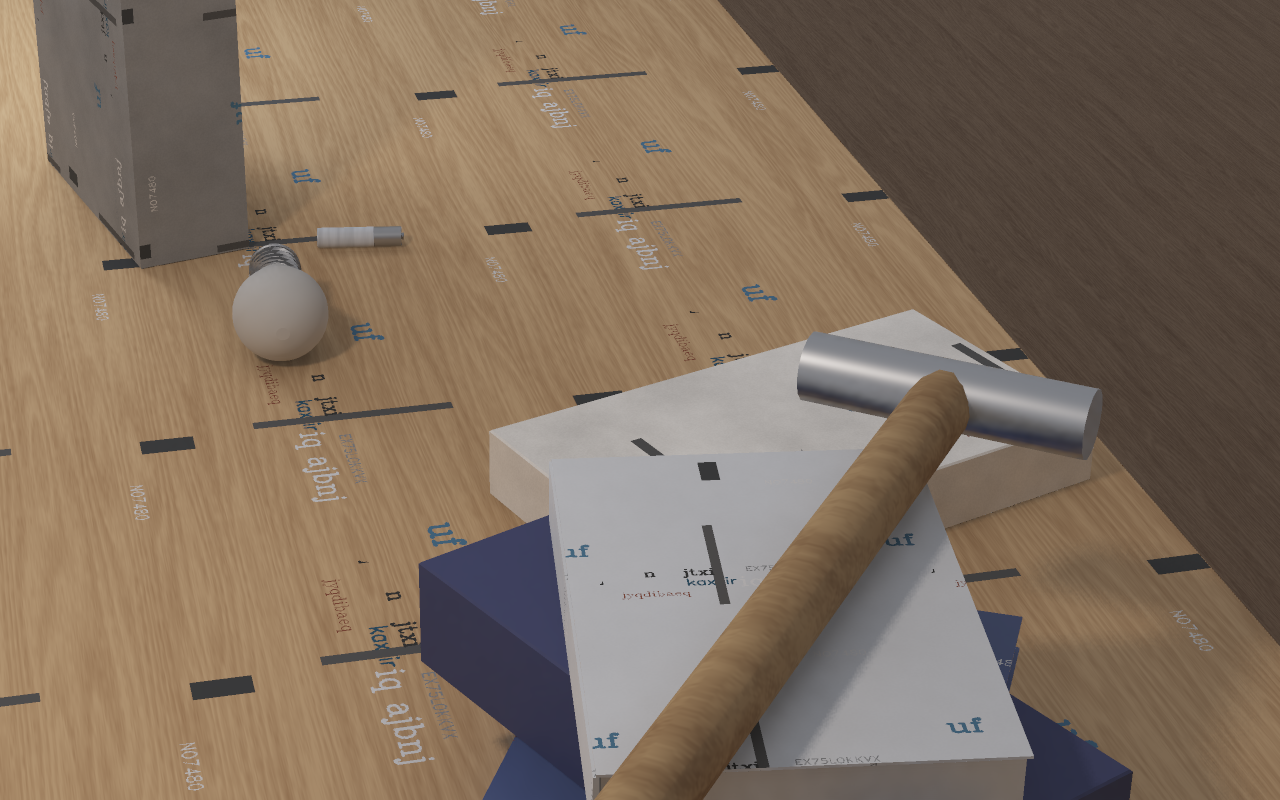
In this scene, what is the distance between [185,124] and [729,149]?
334 millimetres

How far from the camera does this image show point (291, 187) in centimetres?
146.8

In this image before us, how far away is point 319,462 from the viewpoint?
1192mm

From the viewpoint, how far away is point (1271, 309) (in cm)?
351.1

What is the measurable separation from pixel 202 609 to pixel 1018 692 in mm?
329

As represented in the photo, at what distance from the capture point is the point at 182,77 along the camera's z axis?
133.5cm

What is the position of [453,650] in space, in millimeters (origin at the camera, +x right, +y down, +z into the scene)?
(-66, 89, 950)

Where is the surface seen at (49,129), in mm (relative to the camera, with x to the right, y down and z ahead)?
(-327, -150, 1477)

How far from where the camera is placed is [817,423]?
1.16 m

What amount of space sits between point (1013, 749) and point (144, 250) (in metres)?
0.69

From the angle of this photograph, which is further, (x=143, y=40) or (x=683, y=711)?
(x=143, y=40)

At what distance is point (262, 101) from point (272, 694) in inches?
24.81

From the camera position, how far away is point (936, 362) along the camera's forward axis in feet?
3.23

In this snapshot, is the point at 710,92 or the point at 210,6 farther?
the point at 710,92

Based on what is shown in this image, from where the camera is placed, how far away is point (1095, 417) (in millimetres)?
975

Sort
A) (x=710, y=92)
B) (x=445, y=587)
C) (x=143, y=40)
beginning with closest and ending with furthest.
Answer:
(x=445, y=587) < (x=143, y=40) < (x=710, y=92)

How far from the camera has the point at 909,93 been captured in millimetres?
4190
